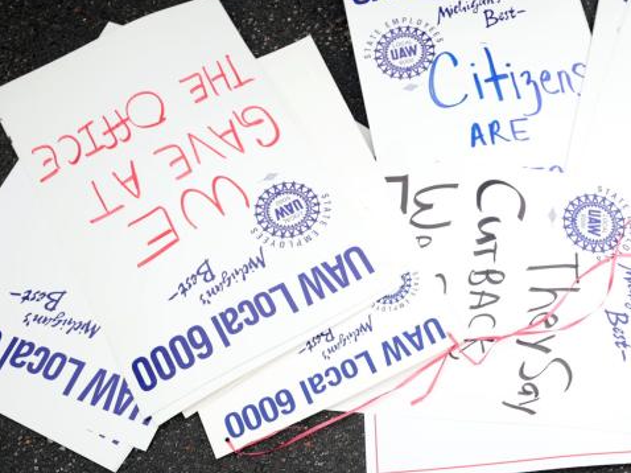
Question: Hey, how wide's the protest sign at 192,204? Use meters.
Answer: about 0.42 meters

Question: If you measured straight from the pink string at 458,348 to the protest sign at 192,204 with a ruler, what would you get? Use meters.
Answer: about 0.47 meters

